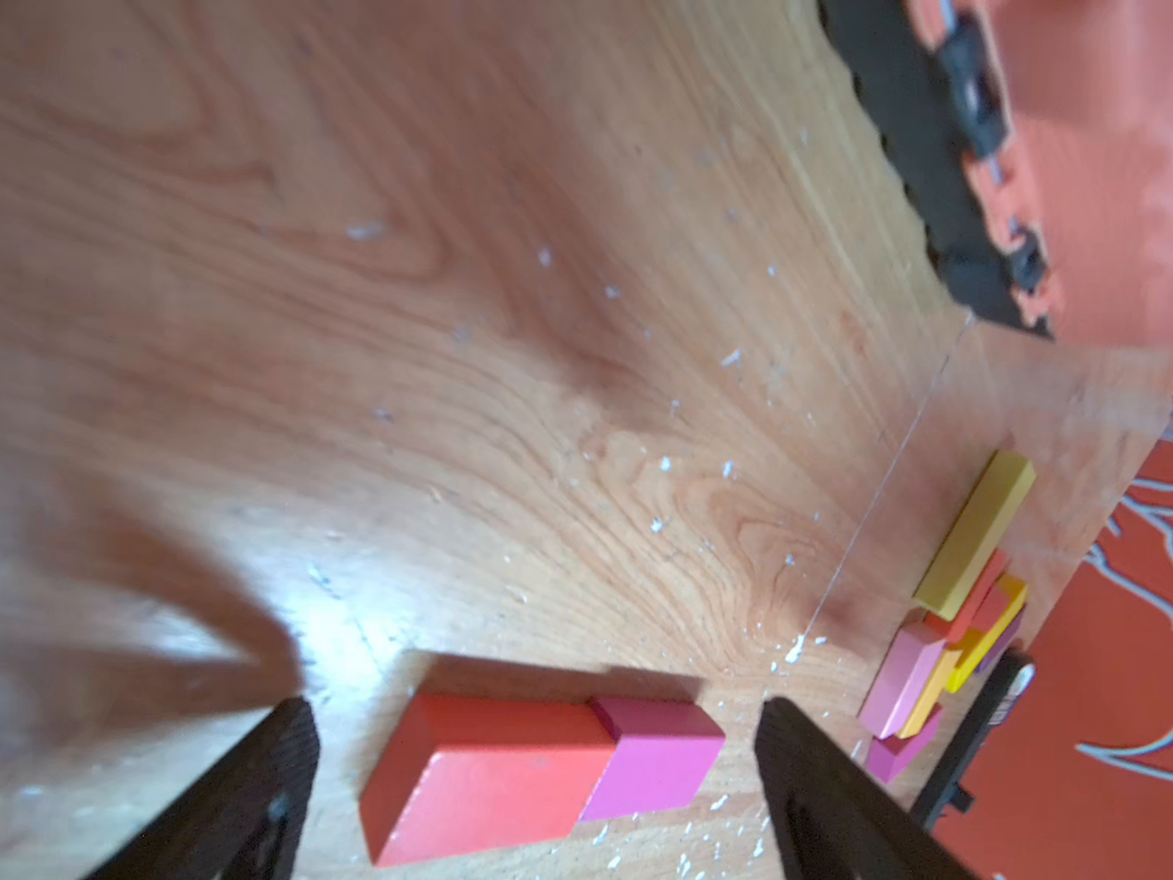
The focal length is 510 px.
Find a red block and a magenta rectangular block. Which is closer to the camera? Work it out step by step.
Red block: pixel (488, 772), depth ≈ 11.6 cm
Magenta rectangular block: pixel (913, 653), depth ≈ 27.8 cm
Depths: 11.6 < 27.8
Answer: red block
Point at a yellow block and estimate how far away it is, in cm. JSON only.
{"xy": [1008, 477], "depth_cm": 26.5}
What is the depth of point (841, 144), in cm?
12.8
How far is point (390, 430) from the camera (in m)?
0.09
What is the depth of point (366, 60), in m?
0.07
